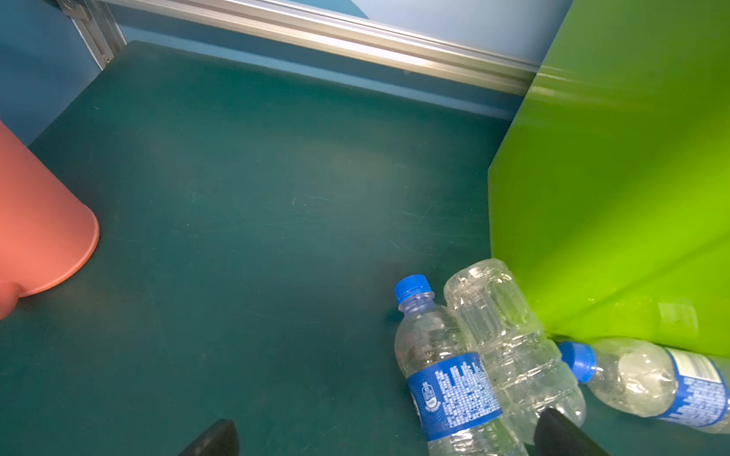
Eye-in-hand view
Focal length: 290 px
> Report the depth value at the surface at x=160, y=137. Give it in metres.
0.343m.
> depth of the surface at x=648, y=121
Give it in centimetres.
15.3cm.
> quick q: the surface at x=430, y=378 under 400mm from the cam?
Yes.
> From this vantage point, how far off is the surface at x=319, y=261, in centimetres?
28.4cm.
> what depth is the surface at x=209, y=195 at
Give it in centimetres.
31.0cm.
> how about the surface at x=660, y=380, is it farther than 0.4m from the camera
No.
